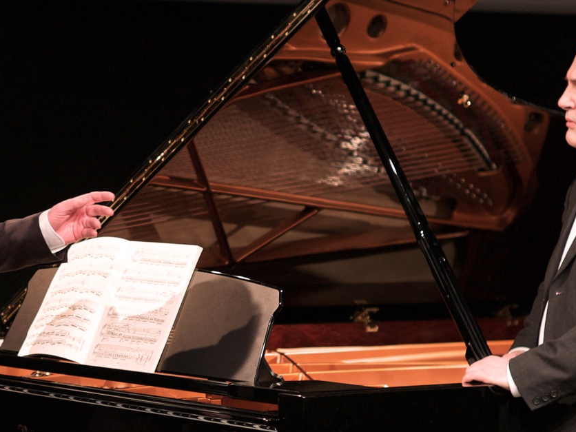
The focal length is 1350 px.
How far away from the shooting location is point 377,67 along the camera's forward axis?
3549 millimetres

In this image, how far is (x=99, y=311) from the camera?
2.93 meters

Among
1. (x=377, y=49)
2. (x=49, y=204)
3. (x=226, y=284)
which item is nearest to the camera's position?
(x=226, y=284)

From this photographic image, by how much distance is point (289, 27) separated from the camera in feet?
9.83

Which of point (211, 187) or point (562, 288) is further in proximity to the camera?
point (211, 187)

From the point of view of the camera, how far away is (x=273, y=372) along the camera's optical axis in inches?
125

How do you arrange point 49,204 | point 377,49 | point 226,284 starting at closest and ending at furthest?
point 226,284
point 377,49
point 49,204

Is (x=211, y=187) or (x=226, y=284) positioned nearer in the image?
(x=226, y=284)

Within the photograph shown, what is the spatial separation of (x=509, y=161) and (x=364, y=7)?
2.54 ft

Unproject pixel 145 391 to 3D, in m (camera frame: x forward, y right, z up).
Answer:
(3.09, -0.33, -0.40)

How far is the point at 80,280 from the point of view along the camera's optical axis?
9.89ft

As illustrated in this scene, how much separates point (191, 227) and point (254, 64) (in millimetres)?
846

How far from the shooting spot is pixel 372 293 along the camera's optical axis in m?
4.11

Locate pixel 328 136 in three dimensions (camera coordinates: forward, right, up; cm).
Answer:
(381, 11, 22)

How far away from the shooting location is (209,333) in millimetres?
2874

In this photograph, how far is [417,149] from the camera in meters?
3.85

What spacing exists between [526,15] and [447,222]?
226cm

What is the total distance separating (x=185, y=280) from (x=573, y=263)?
2.72 ft

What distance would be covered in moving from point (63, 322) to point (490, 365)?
3.02ft

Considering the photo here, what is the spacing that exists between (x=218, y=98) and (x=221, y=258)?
83 cm

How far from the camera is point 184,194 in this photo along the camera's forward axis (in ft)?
12.0

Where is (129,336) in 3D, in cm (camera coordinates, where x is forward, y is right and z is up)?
(285, -34, -26)

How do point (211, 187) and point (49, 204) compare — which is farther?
point (49, 204)
